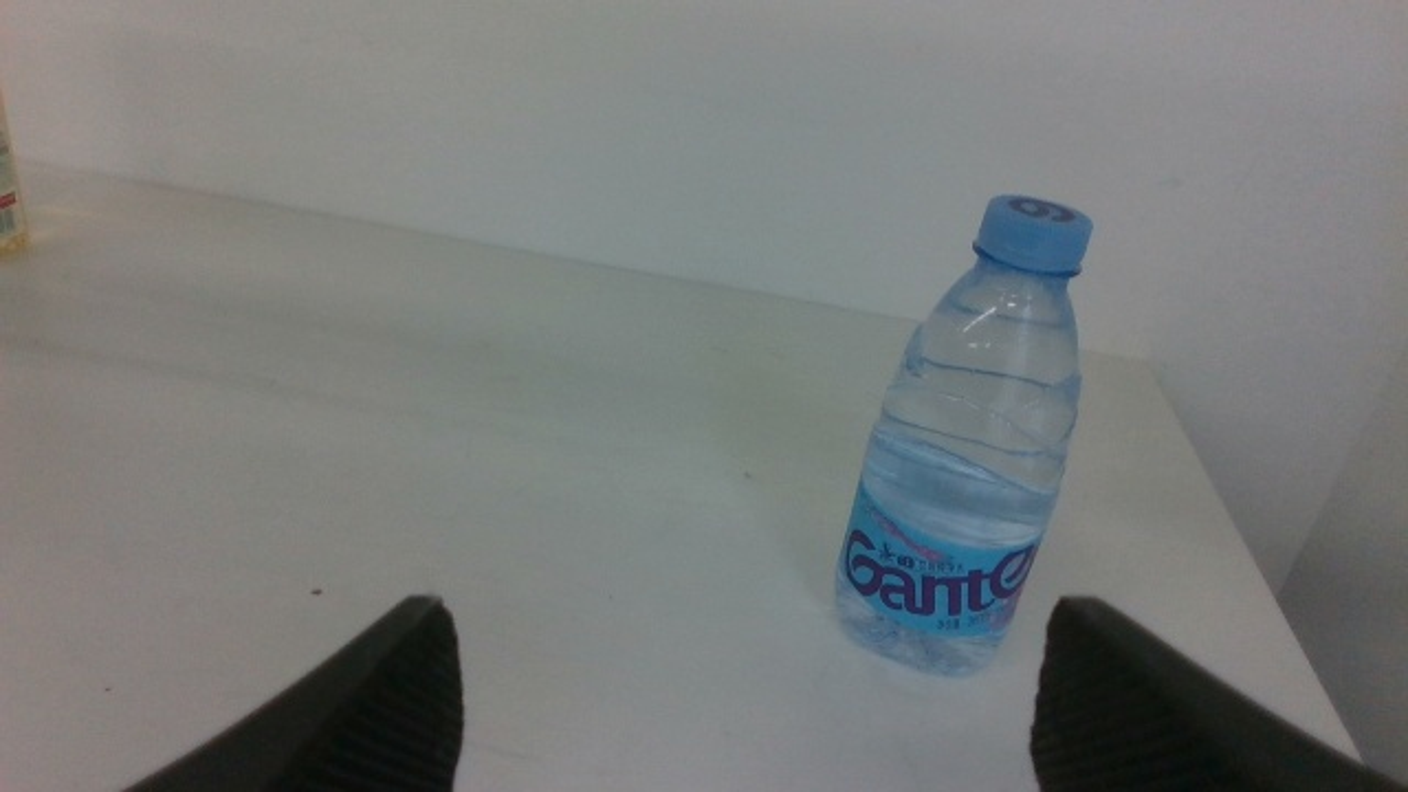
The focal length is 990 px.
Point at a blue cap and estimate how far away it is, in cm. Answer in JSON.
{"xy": [1035, 234], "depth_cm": 29.0}
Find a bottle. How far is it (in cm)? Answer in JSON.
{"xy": [971, 436], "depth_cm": 31.4}
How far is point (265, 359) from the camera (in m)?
0.48
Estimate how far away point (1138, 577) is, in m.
0.43
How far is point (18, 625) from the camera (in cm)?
31.8
